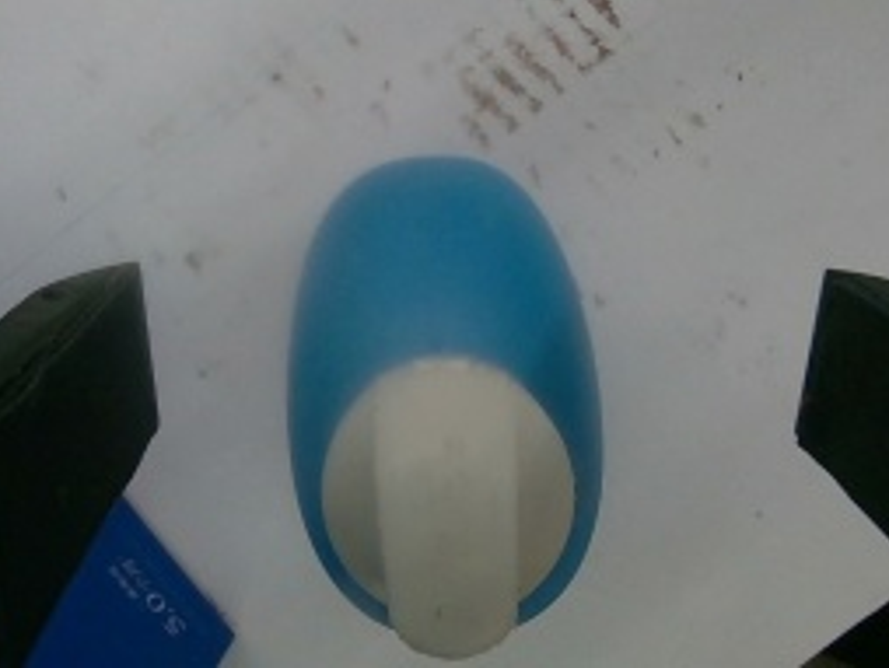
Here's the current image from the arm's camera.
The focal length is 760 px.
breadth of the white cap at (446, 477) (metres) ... 0.032
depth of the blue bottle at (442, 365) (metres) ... 0.104
